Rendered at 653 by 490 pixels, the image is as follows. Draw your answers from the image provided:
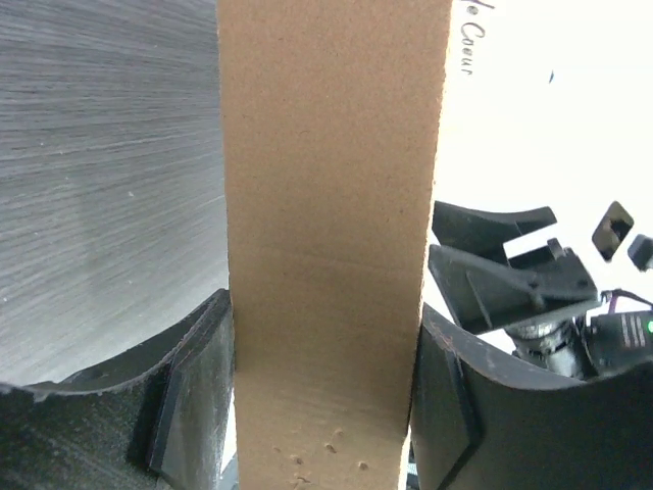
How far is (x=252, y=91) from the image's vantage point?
4.03 inches

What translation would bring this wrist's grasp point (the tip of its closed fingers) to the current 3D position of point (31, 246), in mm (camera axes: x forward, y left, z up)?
(24, 127, 19)

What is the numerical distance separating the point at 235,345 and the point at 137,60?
17.6cm

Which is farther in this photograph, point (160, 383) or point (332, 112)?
point (332, 112)

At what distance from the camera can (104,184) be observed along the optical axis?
206 millimetres

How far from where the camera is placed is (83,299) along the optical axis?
0.205m

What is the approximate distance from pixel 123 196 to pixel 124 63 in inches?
2.73

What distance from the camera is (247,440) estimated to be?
0.139 meters

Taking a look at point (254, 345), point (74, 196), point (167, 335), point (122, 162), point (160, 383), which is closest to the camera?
point (160, 383)

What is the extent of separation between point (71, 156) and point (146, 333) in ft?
0.396

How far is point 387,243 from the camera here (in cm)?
10.7

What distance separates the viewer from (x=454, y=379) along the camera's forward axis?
0.076 m

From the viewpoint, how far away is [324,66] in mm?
97

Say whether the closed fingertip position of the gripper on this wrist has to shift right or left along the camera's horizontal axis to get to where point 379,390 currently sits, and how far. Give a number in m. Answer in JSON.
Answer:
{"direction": "right", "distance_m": 0.019}

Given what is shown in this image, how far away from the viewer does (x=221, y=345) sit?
0.109 metres

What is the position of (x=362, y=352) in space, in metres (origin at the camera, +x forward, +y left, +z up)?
(0.118, -0.010, -0.031)

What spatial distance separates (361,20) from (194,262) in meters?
0.241

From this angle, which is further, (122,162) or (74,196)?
(122,162)

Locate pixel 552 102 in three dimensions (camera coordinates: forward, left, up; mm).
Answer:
(429, -244, 157)

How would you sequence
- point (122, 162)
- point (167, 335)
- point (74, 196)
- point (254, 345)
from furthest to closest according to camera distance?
1. point (122, 162)
2. point (74, 196)
3. point (254, 345)
4. point (167, 335)

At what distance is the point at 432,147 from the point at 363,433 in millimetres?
89

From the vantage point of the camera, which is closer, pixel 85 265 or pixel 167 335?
pixel 167 335

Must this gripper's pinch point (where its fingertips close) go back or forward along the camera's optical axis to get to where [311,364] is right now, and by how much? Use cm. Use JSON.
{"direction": "back", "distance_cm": 2.6}

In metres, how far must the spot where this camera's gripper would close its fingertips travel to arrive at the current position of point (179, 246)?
0.163

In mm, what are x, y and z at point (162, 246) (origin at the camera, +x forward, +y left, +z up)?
(260, 107, 0)

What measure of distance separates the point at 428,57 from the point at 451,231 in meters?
0.298

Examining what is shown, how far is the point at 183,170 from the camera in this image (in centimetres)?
26.8
